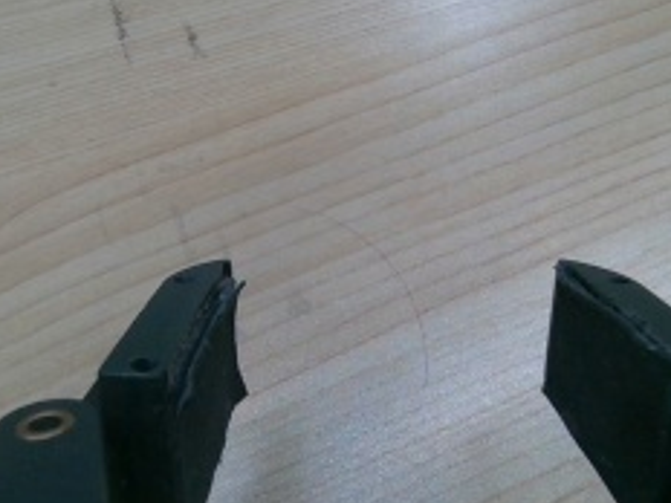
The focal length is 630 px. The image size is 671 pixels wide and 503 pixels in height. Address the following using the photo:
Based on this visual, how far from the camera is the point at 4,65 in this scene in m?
0.198

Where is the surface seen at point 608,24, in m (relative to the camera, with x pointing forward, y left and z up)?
(0.197, -0.085, 0.070)

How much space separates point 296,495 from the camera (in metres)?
0.128

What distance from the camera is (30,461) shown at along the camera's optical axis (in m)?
0.061

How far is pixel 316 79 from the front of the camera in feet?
0.621

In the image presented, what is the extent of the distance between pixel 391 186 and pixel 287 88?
4.7 centimetres

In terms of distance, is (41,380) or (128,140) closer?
(41,380)

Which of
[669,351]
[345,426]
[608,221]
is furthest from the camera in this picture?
[608,221]

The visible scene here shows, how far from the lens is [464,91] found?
0.185 metres

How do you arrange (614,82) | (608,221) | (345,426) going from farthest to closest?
(614,82) > (608,221) > (345,426)

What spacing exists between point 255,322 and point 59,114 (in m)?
0.093

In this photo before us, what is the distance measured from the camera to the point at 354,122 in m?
0.180

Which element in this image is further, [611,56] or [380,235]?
[611,56]

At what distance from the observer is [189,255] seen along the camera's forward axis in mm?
159

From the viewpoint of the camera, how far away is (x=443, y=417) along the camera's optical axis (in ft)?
0.444

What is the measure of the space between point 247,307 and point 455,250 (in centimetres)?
5.3

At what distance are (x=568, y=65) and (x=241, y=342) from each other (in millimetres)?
127

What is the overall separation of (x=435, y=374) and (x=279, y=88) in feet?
0.321

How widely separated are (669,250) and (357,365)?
0.272 feet

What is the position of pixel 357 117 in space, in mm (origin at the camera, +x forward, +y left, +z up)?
(181, -6, 38)

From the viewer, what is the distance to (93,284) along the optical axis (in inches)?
6.13

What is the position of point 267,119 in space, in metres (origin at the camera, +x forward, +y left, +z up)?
(0.182, 0.020, 0.038)
